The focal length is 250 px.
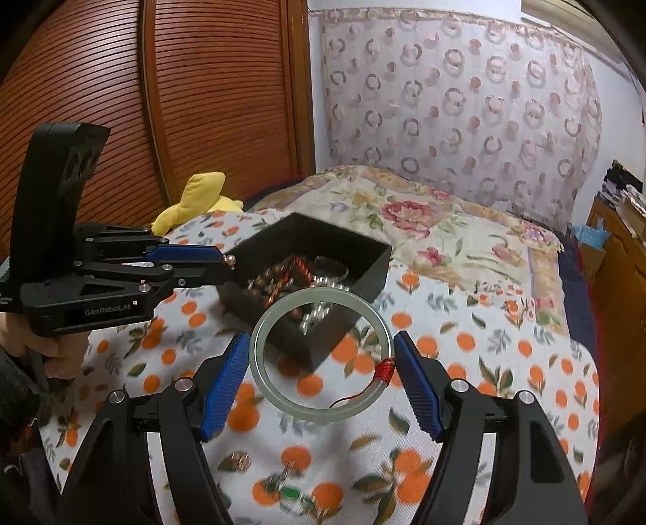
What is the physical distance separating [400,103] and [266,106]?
117.4 cm

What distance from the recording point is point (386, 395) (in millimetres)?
176

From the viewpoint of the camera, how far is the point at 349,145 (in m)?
1.993

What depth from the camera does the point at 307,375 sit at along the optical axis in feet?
0.639

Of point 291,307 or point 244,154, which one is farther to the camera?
point 244,154

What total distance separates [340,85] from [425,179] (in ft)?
3.535

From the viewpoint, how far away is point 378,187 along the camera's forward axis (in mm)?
1190

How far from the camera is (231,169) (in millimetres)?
941

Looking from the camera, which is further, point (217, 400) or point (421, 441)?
point (421, 441)

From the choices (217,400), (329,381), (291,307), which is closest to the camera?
(217,400)

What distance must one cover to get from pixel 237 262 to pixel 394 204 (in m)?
0.976

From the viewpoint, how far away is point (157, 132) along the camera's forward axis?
597 millimetres

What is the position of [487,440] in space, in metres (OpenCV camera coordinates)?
(0.131, 0.133, 0.130)

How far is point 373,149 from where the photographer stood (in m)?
1.900

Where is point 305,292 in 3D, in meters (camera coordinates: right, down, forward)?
(-0.009, 0.011, 0.135)

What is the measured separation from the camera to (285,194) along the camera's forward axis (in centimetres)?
105.1

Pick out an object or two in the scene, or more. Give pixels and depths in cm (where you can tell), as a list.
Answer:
- green-stone chain [291, 491]
- small gold earring [238, 460]: 13.6 cm
- box [363, 279]: 20.3 cm
- pale green jade bangle [259, 364]
- orange-print cloth [505, 364]: 17.9 cm

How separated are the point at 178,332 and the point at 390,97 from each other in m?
2.059
